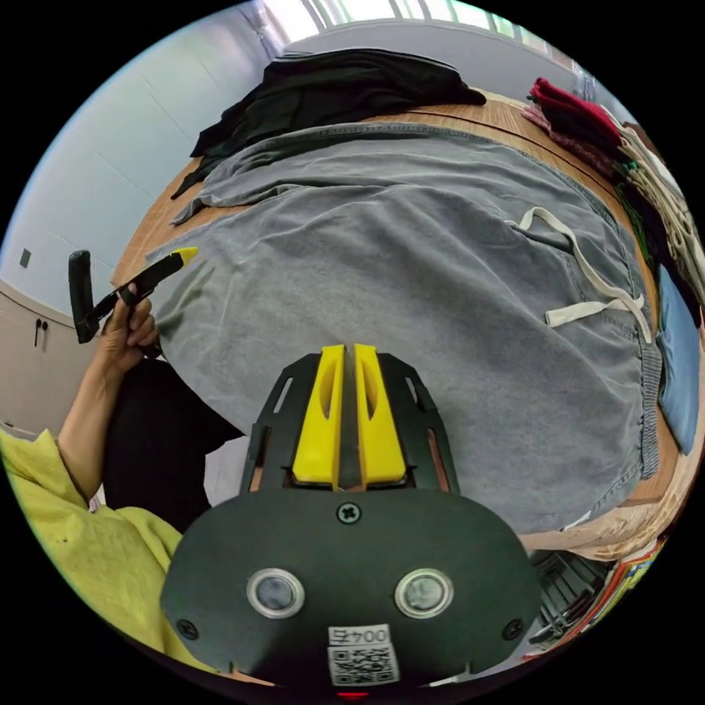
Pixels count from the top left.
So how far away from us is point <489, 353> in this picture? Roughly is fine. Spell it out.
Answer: twelve centimetres
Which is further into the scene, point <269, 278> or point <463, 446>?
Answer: point <269, 278>
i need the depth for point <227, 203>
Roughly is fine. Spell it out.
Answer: twenty-six centimetres
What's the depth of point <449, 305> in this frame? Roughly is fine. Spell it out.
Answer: thirteen centimetres
